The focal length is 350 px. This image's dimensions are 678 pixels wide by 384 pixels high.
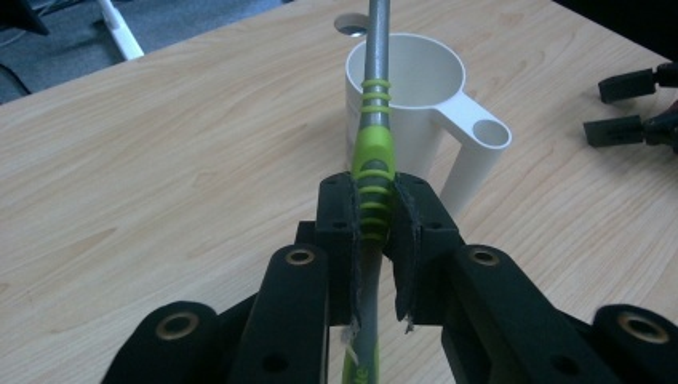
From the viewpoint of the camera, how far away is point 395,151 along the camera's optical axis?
0.234 m

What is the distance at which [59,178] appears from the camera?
0.927ft

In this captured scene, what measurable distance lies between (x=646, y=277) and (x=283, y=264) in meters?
0.296

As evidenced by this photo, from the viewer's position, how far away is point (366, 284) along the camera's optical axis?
0.352 feet

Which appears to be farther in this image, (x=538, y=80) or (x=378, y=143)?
(x=538, y=80)

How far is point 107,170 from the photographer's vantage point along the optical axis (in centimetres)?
28.8

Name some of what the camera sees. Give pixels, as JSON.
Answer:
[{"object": "white cup", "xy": [403, 103]}]

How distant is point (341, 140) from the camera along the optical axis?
1.022 ft

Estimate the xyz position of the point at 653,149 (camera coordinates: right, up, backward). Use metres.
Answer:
(0.287, 0.039, -0.315)

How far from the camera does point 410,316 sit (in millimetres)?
83

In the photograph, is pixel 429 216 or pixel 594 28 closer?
pixel 429 216

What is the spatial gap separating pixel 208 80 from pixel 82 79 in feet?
0.426

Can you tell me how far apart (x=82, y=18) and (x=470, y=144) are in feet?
6.339

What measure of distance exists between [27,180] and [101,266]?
114 millimetres

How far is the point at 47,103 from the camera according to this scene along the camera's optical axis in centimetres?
33.1

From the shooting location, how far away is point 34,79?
129.4 cm

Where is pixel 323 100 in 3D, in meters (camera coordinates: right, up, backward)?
(-0.015, 0.090, -0.340)
